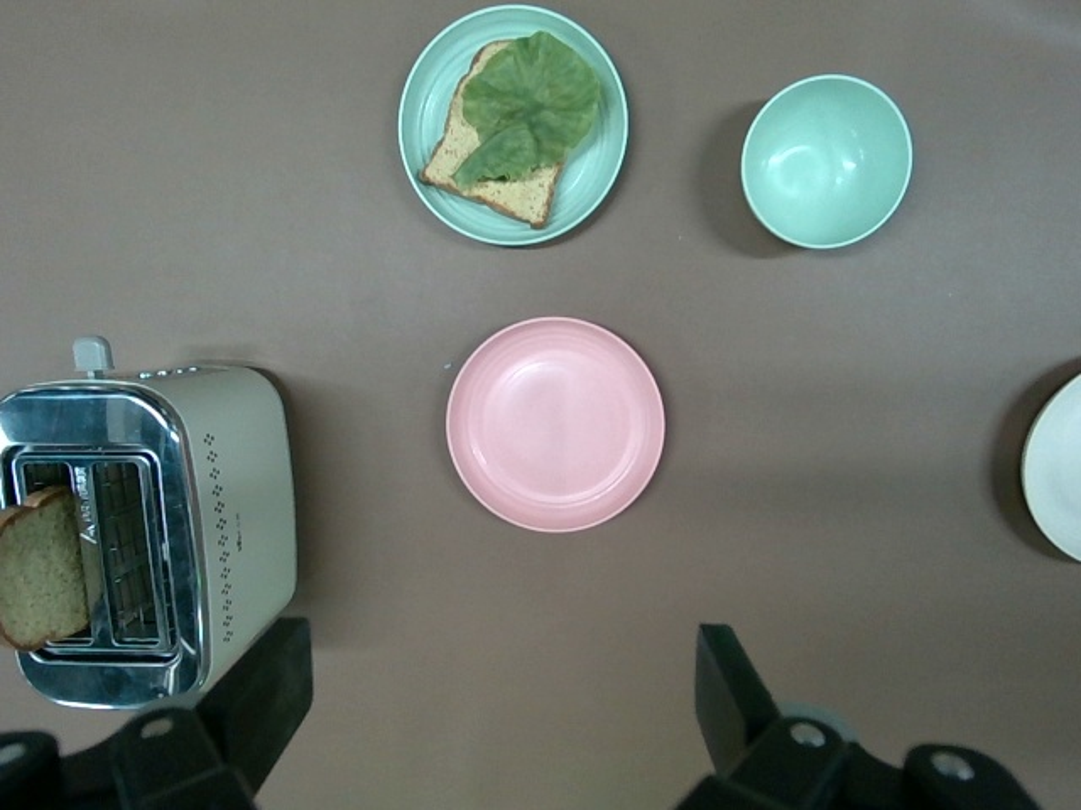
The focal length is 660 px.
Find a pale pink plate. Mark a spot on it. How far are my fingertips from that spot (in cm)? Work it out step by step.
Where the fingertips would meet: pixel (504, 659), depth ≈ 16.4 cm
Pale pink plate: pixel (554, 424), depth ≈ 61.9 cm
Forward = object depth - fingertip depth = 61.9 - 16.4 = 45.5 cm
Right of the fingertips ≈ 1.9 cm
Down from the fingertips ≈ -5.1 cm
Total distance = sqrt(forward^2 + right^2 + down^2) = sqrt(45.5^2 + 1.9^2 + (-5.1)^2) = 45.8 cm
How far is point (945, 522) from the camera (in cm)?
61.0
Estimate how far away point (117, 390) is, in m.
0.462
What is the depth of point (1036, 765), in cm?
63.6
